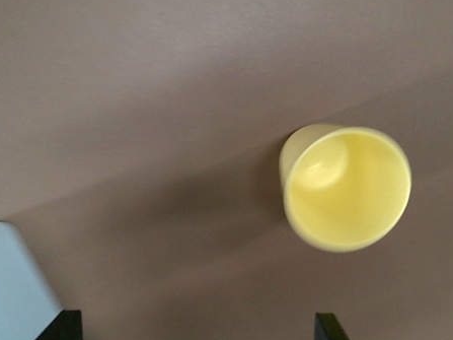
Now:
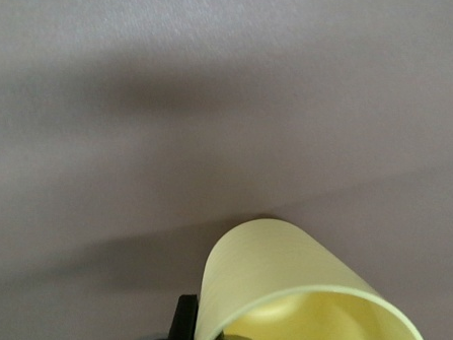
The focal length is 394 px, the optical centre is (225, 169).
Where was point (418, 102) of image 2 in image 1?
[406, 29]
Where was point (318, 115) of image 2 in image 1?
[341, 51]
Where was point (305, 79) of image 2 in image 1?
[328, 30]
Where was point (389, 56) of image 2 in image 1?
[380, 4]
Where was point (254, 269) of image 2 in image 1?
[316, 136]
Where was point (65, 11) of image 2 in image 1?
[181, 20]
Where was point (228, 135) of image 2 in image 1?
[286, 75]
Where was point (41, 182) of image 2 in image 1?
[178, 125]
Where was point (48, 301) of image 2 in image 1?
[191, 204]
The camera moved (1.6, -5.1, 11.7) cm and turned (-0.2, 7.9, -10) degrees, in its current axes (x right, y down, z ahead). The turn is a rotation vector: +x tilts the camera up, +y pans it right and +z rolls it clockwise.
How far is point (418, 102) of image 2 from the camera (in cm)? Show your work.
Same point in image 1: (406, 29)
Lens distortion: small
Corrected for the turn = (406, 29) rotated by (0.2, -7.9, 10) degrees = (364, 62)
Parallax in x = 364 - 418 = -54 px
Pixels from centre = 364 - 225 = 139 px
Depth = (focal length * move right - pixels from centre * move ahead) / parallax = (394 * 1.6 - 139 * 11.7) / (-54) = (630.4 - 1626.3) / (-54) = -995.9 / (-54) = 18.4 cm
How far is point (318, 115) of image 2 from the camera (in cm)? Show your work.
Same point in image 1: (341, 51)
Lens distortion: small
Corrected for the turn = (341, 51) rotated by (0.2, -7.9, 10) degrees = (302, 70)
Parallax in y = 70 - 115 = -45 px
Pixels from centre = 70 - 169 = -99 px
Depth = (focal length * move down - pixels from centre * move ahead) / parallax = (394 * (-5.1) - (-99) * 11.7) / (-45) = (-2009.4 - (-1158.3)) / (-45) = -851.1 / (-45) = 18.9 cm
